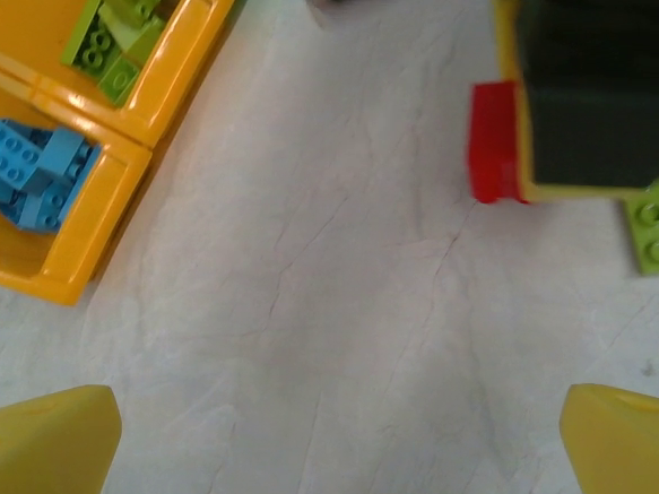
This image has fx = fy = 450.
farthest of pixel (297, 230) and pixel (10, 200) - Pixel (10, 200).
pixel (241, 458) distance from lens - 25.2 cm.
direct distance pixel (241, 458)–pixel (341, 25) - 27.2 cm.
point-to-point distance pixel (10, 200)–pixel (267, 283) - 23.7 cm.
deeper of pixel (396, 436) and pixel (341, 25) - Pixel (341, 25).
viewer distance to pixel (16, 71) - 29.0 cm.
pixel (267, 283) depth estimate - 26.9 cm.
